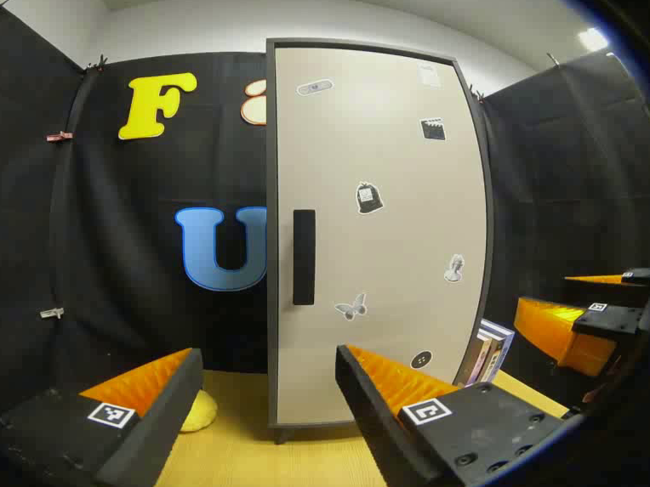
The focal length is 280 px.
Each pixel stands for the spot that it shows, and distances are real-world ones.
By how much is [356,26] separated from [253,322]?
1.585 metres

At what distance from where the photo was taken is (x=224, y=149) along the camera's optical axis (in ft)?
2.626

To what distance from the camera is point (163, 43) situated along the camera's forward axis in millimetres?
716

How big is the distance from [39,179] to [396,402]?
1023 millimetres

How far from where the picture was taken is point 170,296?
0.767 meters

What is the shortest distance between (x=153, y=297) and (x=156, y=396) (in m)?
0.838

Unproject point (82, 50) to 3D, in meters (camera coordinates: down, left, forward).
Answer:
(-0.973, 1.001, 0.512)

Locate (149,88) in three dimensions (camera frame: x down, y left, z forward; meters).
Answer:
(-0.658, 0.621, 0.696)

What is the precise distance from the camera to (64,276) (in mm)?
590

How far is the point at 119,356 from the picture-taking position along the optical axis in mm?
717

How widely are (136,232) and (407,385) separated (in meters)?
0.899

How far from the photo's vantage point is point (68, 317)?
0.587 m

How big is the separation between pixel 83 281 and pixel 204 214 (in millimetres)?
524

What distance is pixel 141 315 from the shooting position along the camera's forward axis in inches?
29.15

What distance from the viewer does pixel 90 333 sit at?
2.143 ft

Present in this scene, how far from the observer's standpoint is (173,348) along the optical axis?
0.782 m

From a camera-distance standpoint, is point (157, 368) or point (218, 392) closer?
point (157, 368)

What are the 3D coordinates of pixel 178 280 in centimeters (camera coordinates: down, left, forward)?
(14.6, 46.1, 77.2)

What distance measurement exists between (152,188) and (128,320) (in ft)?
1.766

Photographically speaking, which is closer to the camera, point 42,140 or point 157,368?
point 157,368
